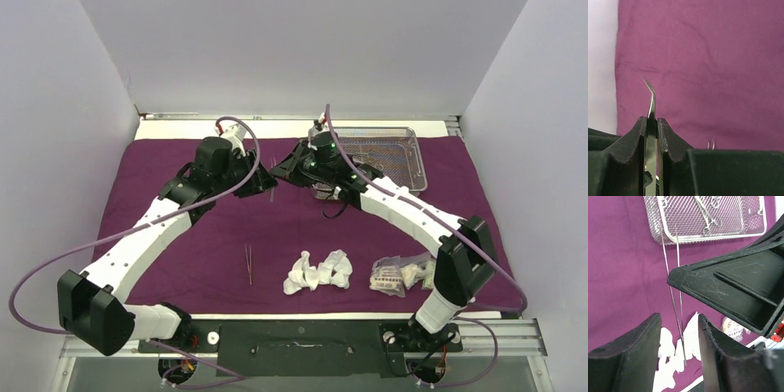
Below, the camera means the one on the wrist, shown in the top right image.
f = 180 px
### What depth does the camera see the surface at <631, 107> at?
(A) 0.191 meters
(B) 0.592 meters
(C) 0.336 meters
(D) 0.109 meters
(B)

### Which of the surface at <672, 70> or the surface at <649, 80> is the shorter distance from the camera?
(A) the surface at <672, 70>
(B) the surface at <649, 80>
(A)

### I need to know if the surface at <748, 70> is closer than 0.19 meters to the camera.
(A) Yes
(B) No
(B)

### Is the surface at <767, 109> less than 0.41 meters out from the lens?
(A) Yes
(B) No
(A)

### Say the depth of the surface at <772, 70>.
(A) 0.294 meters
(B) 0.169 meters
(C) 0.097 meters
(D) 0.056 meters
(A)

### the depth at the surface at <759, 25>?
(A) 0.120 meters
(B) 0.479 meters
(C) 0.302 meters
(D) 0.190 meters
(C)

### what is distance between the surface at <649, 80> and the surface at <759, 25>
(A) 0.792 meters
(B) 0.193 meters
(C) 0.309 meters
(D) 0.494 meters
(C)

